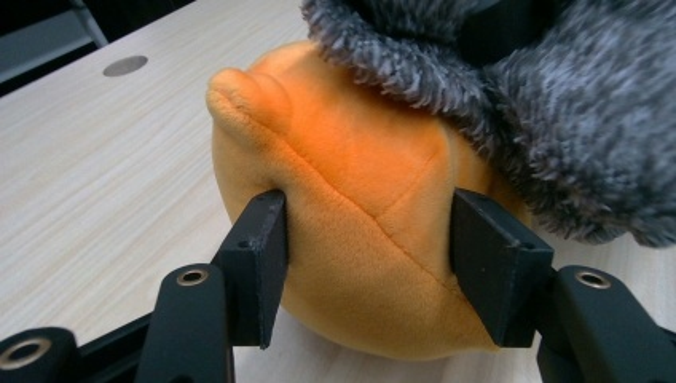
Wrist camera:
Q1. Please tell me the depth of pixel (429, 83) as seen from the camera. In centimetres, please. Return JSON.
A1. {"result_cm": 8.8}

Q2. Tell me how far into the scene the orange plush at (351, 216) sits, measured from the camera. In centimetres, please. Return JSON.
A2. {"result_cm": 8.3}

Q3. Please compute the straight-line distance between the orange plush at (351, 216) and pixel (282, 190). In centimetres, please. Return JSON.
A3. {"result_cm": 1.9}

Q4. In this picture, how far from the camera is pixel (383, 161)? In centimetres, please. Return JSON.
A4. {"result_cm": 8.4}

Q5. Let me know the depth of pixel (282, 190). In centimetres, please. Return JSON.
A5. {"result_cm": 8.9}

